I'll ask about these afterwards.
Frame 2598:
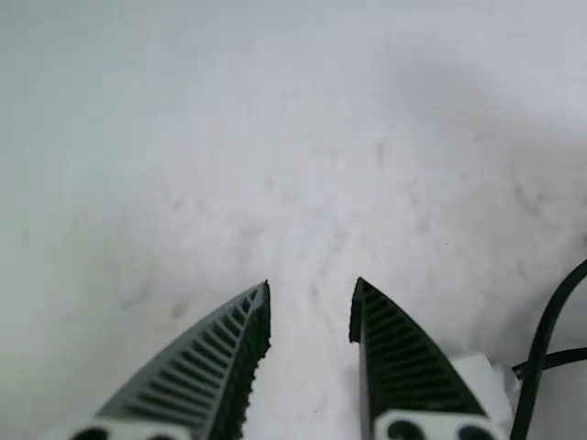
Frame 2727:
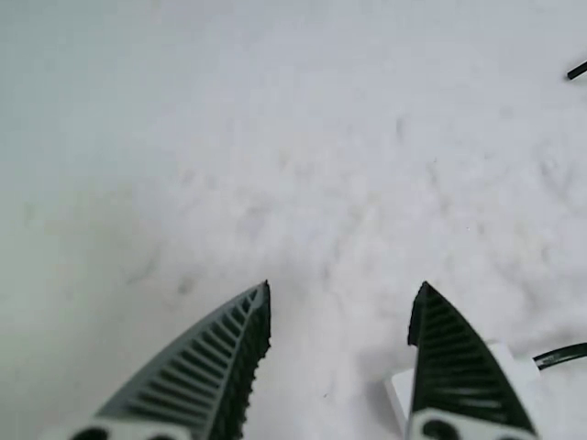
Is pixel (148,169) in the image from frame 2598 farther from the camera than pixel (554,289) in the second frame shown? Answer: yes
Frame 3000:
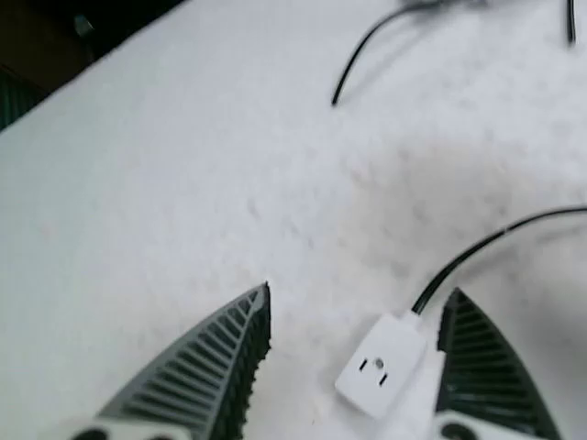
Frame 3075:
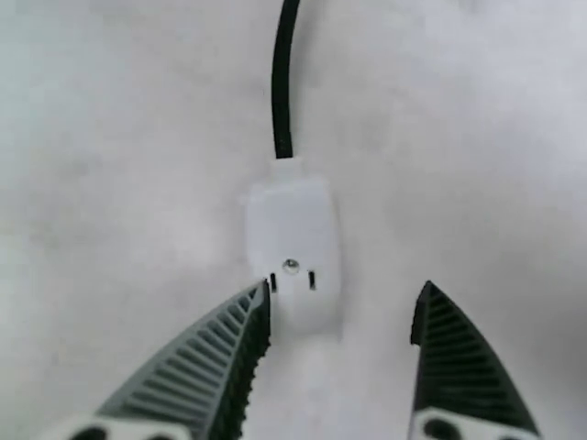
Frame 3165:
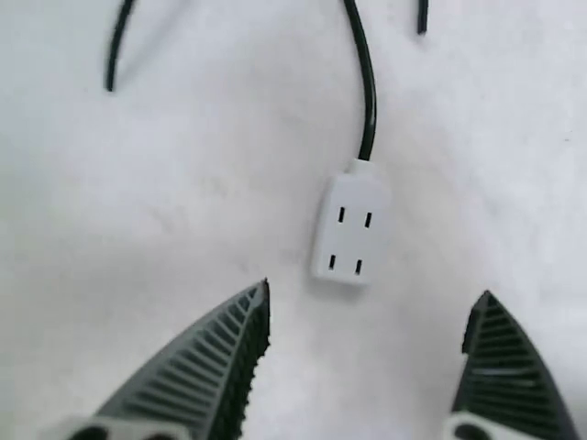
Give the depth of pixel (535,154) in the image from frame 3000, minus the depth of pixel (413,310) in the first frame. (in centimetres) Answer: 4
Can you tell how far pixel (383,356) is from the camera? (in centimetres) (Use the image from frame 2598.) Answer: 10
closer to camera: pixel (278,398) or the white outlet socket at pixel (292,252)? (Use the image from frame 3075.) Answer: white outlet socket at pixel (292,252)
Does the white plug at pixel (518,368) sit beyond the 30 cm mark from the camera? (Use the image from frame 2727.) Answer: no
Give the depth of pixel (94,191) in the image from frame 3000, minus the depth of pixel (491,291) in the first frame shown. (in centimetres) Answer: 14
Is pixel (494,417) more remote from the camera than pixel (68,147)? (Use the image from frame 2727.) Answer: no
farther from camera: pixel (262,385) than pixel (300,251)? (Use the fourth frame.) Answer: yes
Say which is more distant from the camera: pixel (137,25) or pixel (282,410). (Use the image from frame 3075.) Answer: pixel (282,410)
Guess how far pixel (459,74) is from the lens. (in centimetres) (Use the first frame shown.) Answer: 22
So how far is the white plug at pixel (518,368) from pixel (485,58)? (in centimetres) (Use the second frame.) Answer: 14
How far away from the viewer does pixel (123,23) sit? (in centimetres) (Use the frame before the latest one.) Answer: 12
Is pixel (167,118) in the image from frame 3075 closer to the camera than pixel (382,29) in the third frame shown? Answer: yes
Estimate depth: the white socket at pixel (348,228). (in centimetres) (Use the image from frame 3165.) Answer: 19
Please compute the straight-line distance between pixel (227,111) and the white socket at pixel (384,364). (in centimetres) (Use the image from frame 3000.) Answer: 19
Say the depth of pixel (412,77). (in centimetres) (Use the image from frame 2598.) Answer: 22
